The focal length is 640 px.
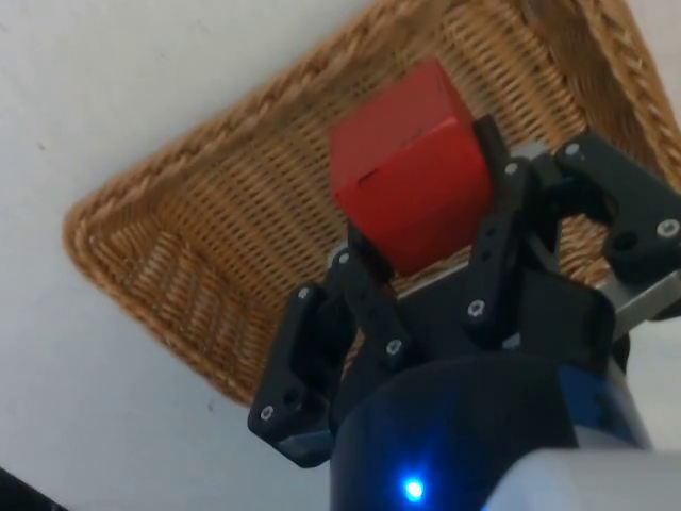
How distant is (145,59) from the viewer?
1.141 feet

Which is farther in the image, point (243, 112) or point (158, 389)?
point (158, 389)

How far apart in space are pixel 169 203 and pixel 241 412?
21.4cm

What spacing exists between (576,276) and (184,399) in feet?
1.058

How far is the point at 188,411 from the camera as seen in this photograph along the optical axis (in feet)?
1.754

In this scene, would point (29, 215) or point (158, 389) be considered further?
point (158, 389)

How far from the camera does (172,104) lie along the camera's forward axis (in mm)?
364

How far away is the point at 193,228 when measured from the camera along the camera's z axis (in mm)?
403

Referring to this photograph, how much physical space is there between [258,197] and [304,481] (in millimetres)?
318

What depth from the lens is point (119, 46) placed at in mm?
344

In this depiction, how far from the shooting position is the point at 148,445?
1.859ft

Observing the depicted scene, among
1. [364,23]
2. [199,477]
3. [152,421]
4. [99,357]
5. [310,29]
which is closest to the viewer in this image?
[364,23]

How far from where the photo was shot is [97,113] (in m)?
0.368

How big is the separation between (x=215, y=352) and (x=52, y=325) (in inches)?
5.77

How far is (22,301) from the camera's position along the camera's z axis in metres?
0.463

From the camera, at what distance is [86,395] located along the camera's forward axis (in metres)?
0.526

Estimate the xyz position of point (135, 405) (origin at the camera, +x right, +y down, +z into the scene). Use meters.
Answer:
(-0.169, 0.113, 0.532)

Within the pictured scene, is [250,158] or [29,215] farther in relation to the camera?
[29,215]

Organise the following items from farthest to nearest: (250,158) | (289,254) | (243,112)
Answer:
(289,254) → (250,158) → (243,112)

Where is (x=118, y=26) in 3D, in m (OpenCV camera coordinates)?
(-0.116, -0.124, 0.337)

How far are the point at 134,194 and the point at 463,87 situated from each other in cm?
17.9

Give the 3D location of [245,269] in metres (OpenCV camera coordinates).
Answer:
(-0.064, 0.002, 0.421)

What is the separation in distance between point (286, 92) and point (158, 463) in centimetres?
41.0
